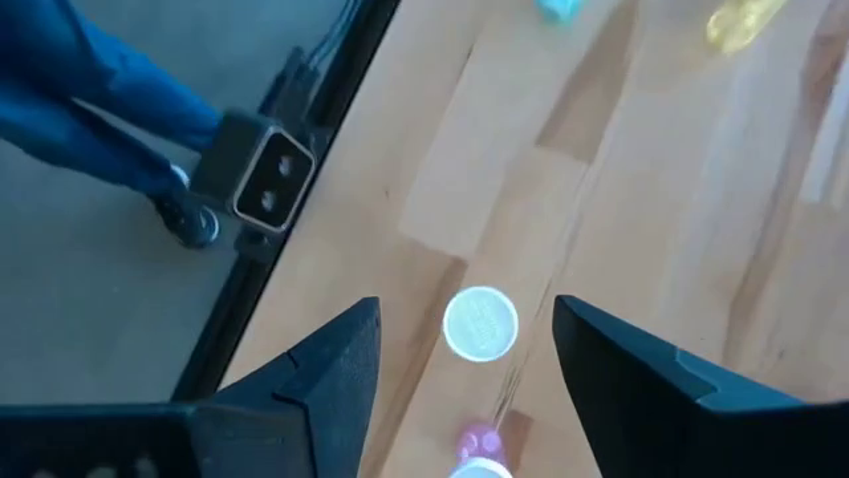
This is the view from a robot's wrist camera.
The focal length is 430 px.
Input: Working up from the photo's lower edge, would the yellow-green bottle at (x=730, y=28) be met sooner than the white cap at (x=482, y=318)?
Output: No
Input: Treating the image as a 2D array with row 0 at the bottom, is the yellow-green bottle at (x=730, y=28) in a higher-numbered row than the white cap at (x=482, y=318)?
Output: Yes
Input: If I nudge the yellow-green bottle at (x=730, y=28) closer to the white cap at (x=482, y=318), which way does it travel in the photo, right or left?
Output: Left
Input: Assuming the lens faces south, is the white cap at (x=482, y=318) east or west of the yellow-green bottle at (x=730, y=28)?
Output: East
